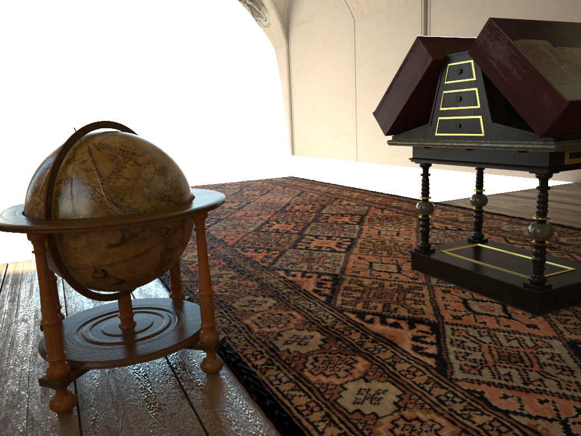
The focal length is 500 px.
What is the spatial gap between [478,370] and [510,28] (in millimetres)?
2110

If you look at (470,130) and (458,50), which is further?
(458,50)

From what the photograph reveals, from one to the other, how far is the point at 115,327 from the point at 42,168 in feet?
3.34

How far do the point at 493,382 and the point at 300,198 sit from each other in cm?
649

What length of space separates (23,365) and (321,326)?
189 cm

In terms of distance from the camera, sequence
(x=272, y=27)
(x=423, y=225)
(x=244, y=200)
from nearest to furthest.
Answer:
(x=423, y=225), (x=244, y=200), (x=272, y=27)

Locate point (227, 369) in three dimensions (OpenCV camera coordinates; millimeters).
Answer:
(-364, 820, 2924)

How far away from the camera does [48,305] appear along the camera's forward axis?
242 centimetres

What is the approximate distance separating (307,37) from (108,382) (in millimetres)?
16997

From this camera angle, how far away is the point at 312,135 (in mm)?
18534

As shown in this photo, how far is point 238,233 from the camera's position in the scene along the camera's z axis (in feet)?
20.9

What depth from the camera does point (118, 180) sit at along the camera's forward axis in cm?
248

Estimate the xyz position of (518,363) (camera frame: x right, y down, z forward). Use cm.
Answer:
(126, 75, 278)

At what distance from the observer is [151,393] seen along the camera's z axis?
8.85 feet

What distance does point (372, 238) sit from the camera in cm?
581

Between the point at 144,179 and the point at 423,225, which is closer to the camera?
the point at 144,179

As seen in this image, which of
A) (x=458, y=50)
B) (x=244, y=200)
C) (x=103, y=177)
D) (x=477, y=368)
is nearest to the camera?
(x=103, y=177)

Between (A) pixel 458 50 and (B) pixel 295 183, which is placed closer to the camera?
(A) pixel 458 50

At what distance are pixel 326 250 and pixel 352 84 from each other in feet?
37.7

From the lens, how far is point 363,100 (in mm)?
15130

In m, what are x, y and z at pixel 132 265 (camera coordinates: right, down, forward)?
(-0.81, 0.20, 2.59)

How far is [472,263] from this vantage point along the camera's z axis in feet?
13.3

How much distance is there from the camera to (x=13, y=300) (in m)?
4.33
